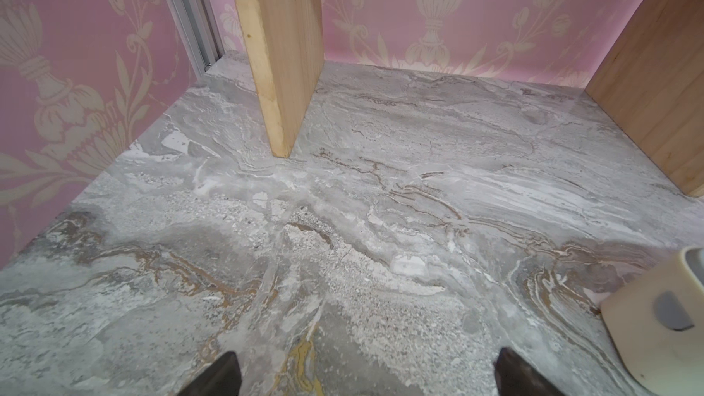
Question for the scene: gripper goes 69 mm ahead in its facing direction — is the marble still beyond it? yes
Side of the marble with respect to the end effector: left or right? right
